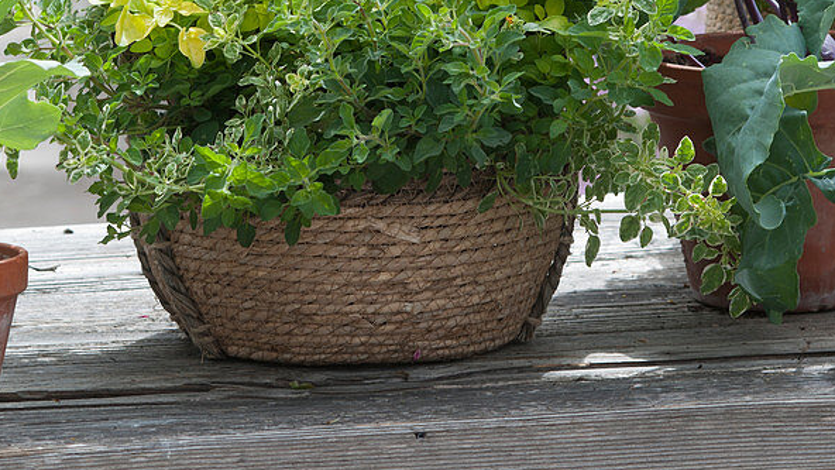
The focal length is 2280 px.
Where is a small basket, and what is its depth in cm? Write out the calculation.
Position in the image: (364, 281)
Opposite edges: (157, 294), (566, 257)
Size in the image = sqrt((566 - 157)^2 + (294 - 257)^2) = 411 px
Physical size ≈ 24.8 cm
Depth = focal length * physical size / size in the image = 2280 * 24.8 / 411 = 137.6 cm
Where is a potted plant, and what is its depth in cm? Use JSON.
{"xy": [356, 48], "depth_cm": 133.4}
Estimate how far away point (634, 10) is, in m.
1.301
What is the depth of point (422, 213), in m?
1.353
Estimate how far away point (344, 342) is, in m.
1.378
